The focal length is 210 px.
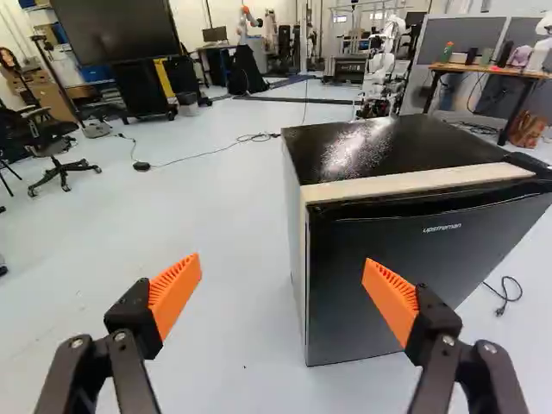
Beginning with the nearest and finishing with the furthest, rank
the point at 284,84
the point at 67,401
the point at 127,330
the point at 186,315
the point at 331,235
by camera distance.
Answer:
1. the point at 67,401
2. the point at 127,330
3. the point at 331,235
4. the point at 186,315
5. the point at 284,84

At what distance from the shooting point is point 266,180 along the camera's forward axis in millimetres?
1936

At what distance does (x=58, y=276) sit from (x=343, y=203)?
175.5cm

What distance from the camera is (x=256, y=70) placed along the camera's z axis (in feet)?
16.580

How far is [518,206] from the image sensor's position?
35.0 cm

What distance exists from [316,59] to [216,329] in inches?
310.52

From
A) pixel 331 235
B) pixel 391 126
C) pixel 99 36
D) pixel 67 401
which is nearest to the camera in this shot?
pixel 67 401

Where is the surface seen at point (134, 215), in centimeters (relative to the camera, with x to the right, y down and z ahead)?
(-120.1, -0.7, 165.1)

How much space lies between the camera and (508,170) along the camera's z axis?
1.223 ft

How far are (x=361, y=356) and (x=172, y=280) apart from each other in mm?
910

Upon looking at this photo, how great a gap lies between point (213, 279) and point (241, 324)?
1.040 feet

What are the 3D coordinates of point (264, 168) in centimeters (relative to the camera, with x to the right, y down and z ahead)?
(-20.2, -49.0, 212.9)

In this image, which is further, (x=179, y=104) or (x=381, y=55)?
(x=179, y=104)

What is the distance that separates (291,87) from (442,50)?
155.28 inches

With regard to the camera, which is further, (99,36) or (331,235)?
(99,36)

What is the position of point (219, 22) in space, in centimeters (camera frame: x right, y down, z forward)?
(-164.6, -494.4, 514.9)

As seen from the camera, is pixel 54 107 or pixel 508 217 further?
pixel 54 107

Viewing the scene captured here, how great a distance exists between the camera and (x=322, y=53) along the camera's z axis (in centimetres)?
638.2

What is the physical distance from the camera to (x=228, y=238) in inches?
54.25

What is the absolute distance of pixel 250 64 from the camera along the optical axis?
4.900 metres

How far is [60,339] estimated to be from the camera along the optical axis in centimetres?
92.1

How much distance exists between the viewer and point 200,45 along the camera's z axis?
5.143 metres

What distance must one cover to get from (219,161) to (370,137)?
2.072m
